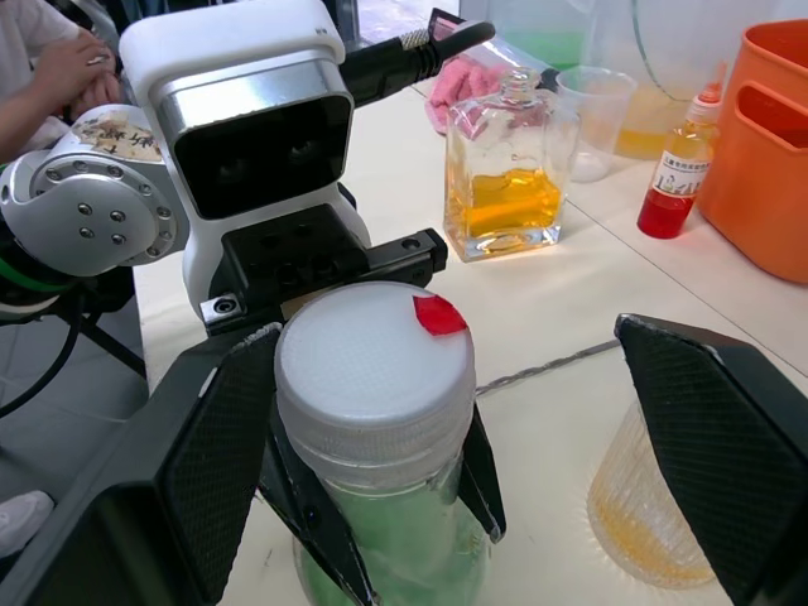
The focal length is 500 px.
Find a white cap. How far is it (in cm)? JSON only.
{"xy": [376, 392], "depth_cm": 9.0}
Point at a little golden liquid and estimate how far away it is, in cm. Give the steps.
Location: (498, 213)
Endpoints: (446, 213), (557, 215)
Size in the image = √((557 - 446)² + (215 - 213)²) = 111 px
True size ≈ 9.3 cm
Distance from the camera = focal length · true size / size in the image = 500 · 9.3 / 111 = 41.9 cm
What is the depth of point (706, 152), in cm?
39.1
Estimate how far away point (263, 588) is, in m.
0.231
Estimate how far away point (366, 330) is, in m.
0.102
